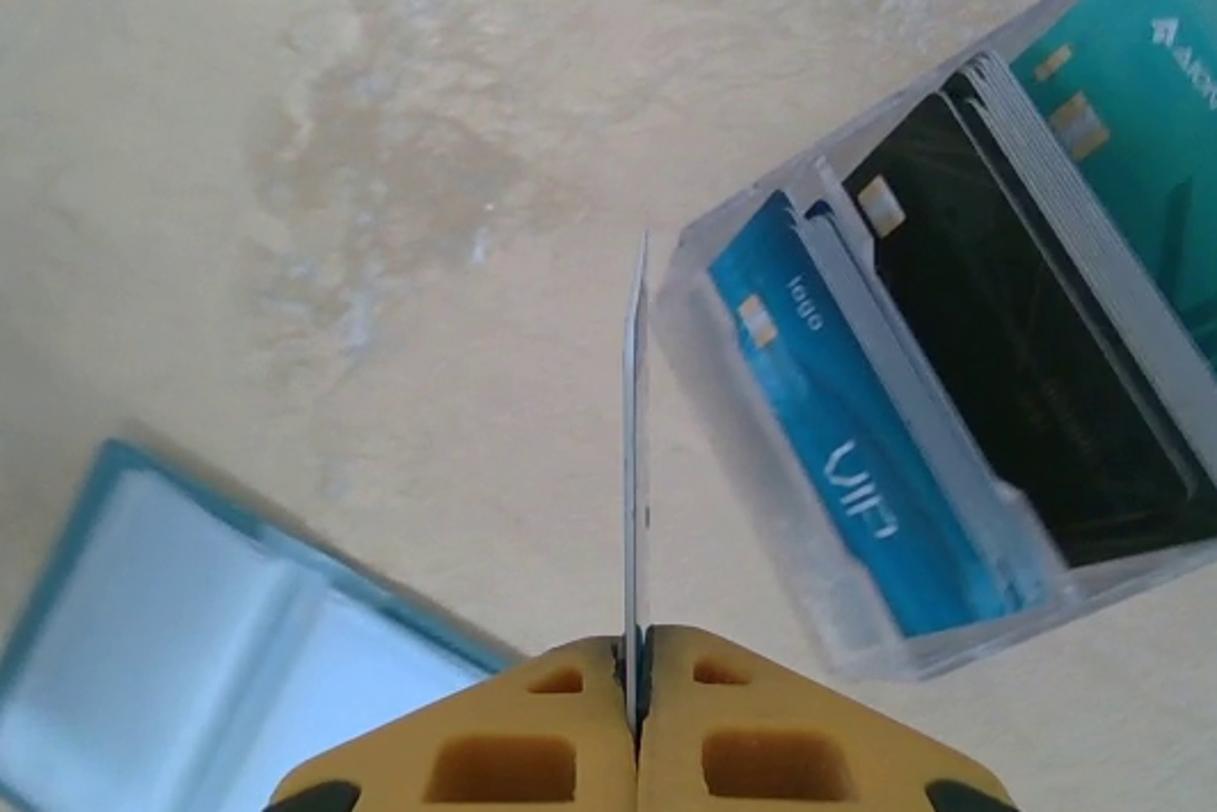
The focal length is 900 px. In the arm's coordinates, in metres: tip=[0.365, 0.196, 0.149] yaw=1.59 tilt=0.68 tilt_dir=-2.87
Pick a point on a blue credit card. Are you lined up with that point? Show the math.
Blue credit card: at (900, 527)
Going straight down, the gripper lands at: (754, 587)
Offset right in the picture ≈ 0.033 m
Offset up in the picture ≈ 0.014 m
Picture right, in the arm's axes = (cos(yaw), sin(yaw)) = (cos(1.59), sin(1.59)) = (-0.019, 1.000)
Picture up, in the arm's axes = (-sin(yaw), cos(yaw)) = (-1.000, -0.019)
Move = offset right * picture right + offset up * picture up = 0.033 * (-0.019, 1.000) + 0.014 * (-1.000, -0.019) = (-0.015, 0.033) m
New position = tip + move = (0.365, 0.196) + (-0.015, 0.033) = (0.350, 0.229) m
Length of the move = sqrt((-0.015)^2 + 0.033^2) = 0.036 m
Lined up (within 0.02 m)? 0.036 >= 0.02, so no
